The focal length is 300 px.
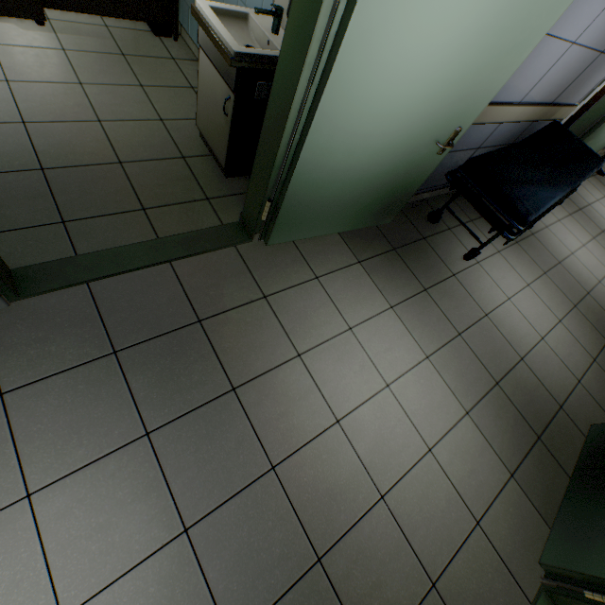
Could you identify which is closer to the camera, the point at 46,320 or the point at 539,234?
the point at 46,320

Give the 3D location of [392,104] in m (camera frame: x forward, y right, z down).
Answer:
(1.74, 0.52, -1.14)

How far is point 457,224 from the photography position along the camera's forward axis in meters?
3.63

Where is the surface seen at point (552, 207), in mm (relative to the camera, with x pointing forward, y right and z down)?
(3178, 2627, -998)

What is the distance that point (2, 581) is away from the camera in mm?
1207

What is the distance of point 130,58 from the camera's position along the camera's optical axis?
307cm

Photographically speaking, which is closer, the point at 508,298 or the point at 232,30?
the point at 232,30

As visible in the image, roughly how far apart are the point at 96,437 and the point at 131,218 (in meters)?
1.46

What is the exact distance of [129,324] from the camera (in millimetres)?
1834

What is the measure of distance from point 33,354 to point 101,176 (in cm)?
140

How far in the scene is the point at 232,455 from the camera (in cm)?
169

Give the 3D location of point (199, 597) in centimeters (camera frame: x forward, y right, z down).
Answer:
(137, -47, 134)

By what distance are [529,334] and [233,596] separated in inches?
130

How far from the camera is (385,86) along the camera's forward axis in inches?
63.2

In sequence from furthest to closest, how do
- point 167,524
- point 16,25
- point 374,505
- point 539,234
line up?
point 539,234
point 16,25
point 374,505
point 167,524

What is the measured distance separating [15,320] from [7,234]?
0.60 metres

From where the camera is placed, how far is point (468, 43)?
1.60 meters

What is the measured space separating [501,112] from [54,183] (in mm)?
3704

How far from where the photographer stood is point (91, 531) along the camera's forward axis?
1.36m

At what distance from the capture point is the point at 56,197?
2.07 m

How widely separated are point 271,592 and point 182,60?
15.2 feet

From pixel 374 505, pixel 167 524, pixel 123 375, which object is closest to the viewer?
pixel 167 524

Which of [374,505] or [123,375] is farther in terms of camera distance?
[374,505]
